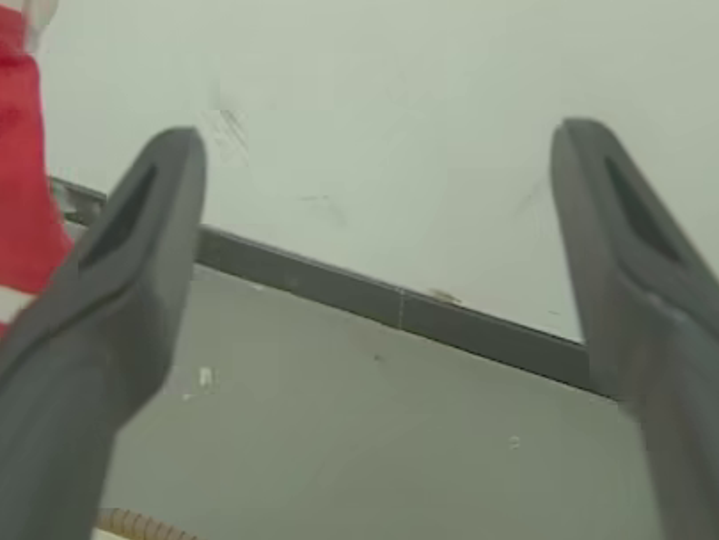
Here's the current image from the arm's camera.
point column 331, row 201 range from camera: 27.1 in.
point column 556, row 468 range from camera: 26.0 in.
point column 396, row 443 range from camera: 26.7 in.
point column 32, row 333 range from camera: 3.2 in.
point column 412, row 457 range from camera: 26.3 in.
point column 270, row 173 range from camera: 27.4 in.
